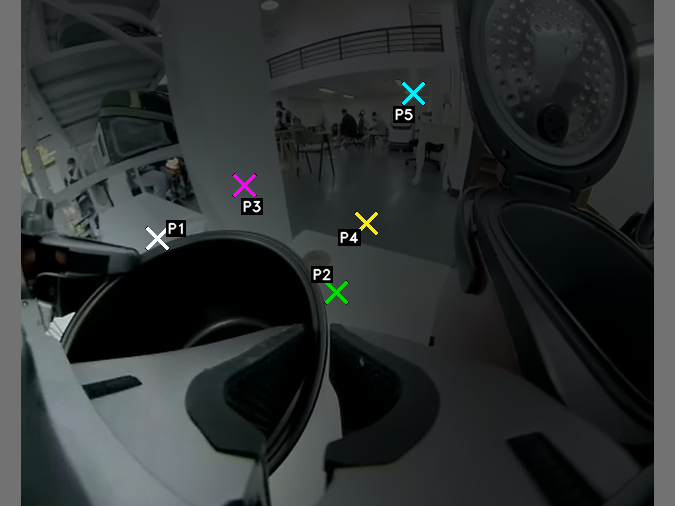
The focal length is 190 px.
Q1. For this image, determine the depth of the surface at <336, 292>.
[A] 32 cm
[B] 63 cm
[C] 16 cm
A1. [A]

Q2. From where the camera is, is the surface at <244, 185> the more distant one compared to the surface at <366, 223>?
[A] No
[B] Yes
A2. [A]

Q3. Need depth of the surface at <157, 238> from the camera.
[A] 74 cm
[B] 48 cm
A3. [A]

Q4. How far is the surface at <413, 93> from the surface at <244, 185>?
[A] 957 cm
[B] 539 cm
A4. [B]

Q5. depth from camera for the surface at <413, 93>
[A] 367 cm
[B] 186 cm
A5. [A]

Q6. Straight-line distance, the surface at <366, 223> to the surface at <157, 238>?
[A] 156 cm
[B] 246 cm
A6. [A]

